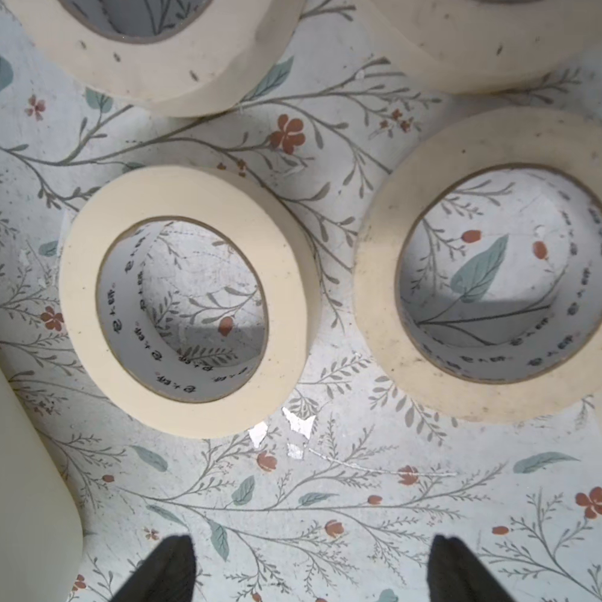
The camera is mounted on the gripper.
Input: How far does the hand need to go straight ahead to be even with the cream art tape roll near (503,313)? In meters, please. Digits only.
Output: 0.117
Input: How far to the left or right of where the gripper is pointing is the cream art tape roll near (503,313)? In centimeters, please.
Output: 8.9 right
